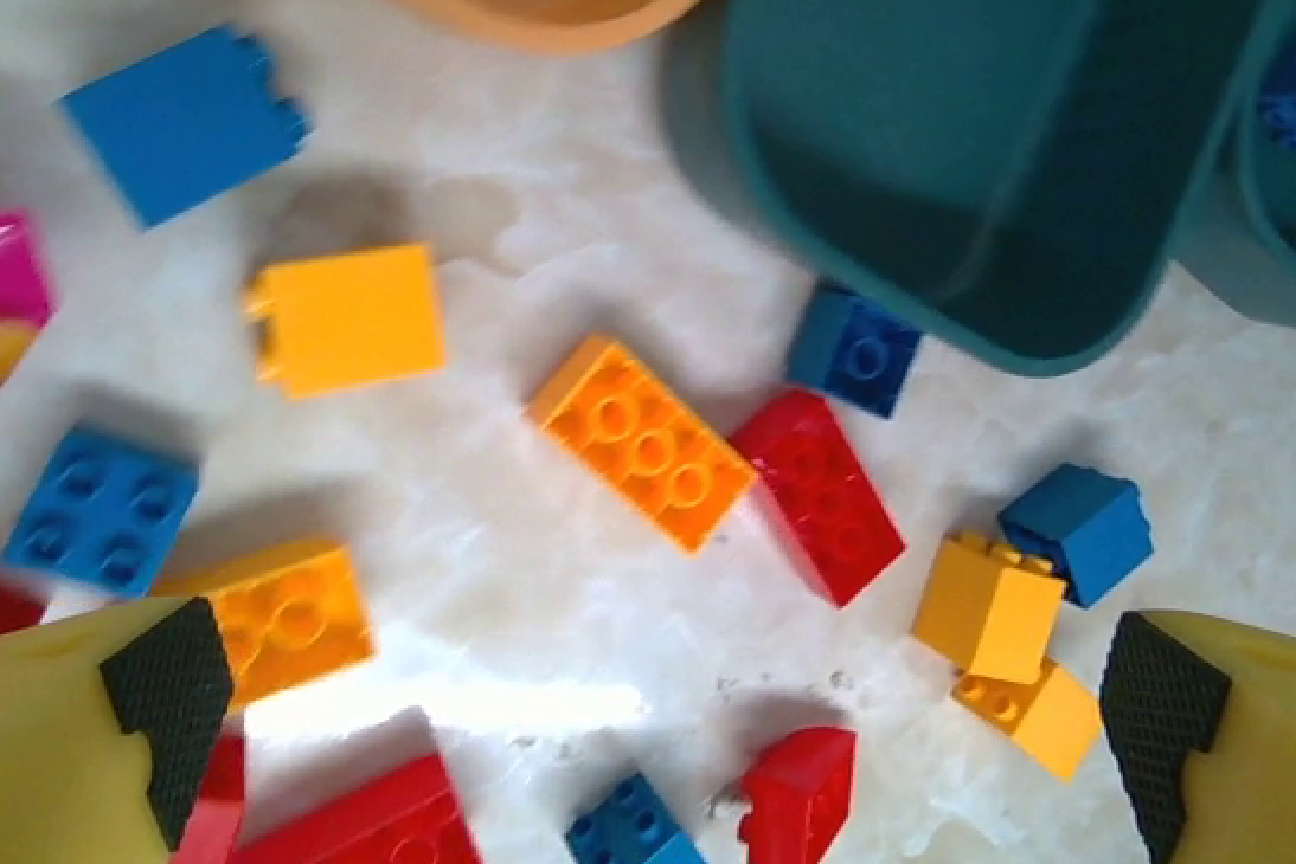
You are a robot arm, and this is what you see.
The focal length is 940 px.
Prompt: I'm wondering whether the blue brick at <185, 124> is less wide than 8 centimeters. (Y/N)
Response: Y.

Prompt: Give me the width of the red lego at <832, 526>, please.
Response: About 3.4 centimeters.

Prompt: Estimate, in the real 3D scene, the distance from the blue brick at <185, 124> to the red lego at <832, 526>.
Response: Roughly 21.5 centimeters in a straight line.

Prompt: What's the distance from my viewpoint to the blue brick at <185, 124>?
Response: Close to 20.2 centimeters.

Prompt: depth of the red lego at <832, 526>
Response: That's 29.6 centimeters.

